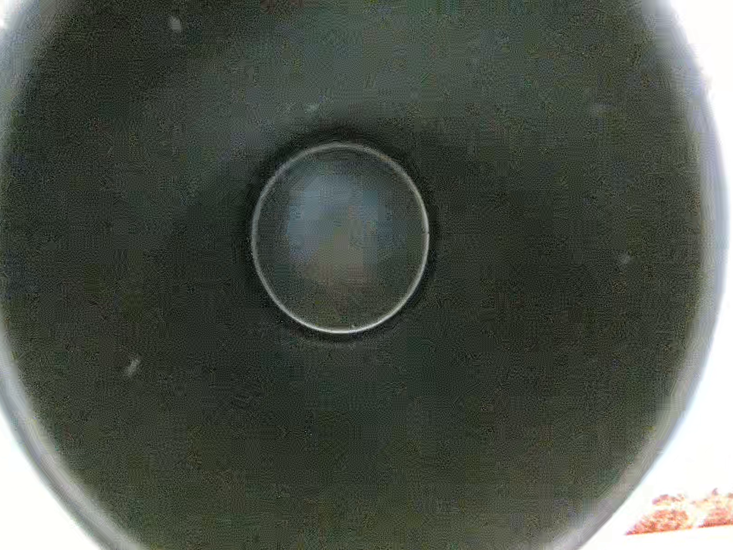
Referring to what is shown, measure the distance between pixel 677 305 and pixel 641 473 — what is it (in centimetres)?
2.6

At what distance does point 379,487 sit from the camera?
0.07 m

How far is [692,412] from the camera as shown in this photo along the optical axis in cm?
5.4

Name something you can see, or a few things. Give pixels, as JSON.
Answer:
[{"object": "black mug", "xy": [337, 404]}]

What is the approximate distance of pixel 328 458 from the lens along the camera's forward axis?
2.95 inches

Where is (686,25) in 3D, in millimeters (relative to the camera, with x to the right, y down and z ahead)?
(51, -38, 54)

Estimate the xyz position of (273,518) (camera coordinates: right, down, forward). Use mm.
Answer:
(-18, 43, 57)

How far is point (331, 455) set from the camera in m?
0.07

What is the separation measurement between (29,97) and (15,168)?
11mm

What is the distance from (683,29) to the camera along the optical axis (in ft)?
0.17

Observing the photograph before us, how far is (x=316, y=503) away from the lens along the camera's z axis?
0.07 m

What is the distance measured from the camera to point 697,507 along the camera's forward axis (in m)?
0.17

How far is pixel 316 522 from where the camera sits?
6.1cm
